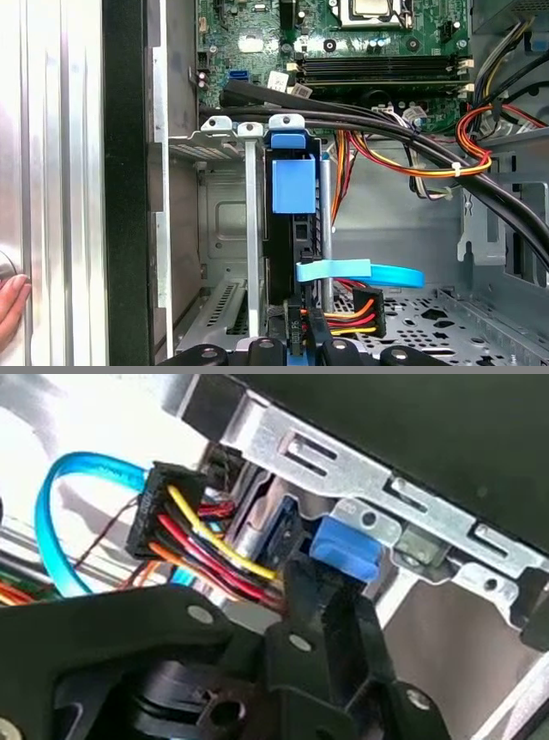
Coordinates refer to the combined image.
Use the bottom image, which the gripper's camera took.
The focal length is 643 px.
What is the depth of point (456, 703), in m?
0.212
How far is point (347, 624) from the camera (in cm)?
14.5
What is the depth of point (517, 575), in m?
0.146
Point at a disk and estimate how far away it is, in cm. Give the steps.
Position in the image: (341, 554)
Opposite edges: (314, 532), (379, 565)
Size in pixels = √((379 - 314)² + (565 - 532)²) = 73 px
Actual size ≈ 1.7 cm
Distance from the camera = focal length × actual size / size in pixels = 643 × 1.7 / 73 = 15.0 cm
